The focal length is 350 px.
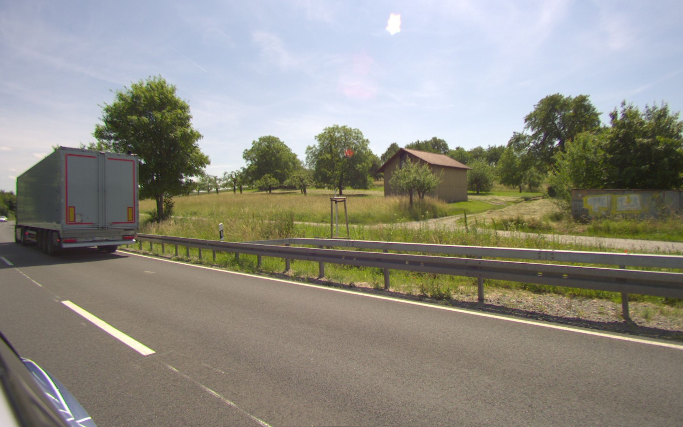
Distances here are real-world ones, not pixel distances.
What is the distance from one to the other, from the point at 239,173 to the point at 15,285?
239 feet

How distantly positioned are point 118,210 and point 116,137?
1717cm

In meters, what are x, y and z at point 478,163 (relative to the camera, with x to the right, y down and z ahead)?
(26.81, -8.90, 66.70)

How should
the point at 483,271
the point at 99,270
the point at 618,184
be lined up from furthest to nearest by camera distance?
1. the point at 618,184
2. the point at 99,270
3. the point at 483,271

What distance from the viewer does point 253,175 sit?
74123mm

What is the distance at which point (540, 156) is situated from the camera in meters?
52.1

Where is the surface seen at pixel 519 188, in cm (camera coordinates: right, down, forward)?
(3791, -473, 7335)

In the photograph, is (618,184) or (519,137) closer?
(618,184)

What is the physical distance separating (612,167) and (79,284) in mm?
23082

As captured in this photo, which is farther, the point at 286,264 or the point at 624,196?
the point at 624,196

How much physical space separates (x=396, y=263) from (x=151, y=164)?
1066 centimetres

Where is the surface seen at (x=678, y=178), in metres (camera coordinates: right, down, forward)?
(15.96, -1.55, 16.57)

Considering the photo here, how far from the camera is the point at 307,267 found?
34.9ft

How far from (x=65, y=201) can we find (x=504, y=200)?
1955 inches

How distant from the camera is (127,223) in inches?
497

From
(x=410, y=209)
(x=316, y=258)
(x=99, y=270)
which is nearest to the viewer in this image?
(x=316, y=258)

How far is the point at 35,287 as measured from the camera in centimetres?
782

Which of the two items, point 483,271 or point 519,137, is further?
point 519,137

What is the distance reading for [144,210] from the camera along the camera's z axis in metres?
13.1

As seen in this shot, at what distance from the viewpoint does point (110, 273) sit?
32.6ft

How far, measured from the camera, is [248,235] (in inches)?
542

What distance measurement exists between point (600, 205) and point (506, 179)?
2615 inches

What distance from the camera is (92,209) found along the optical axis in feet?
46.3
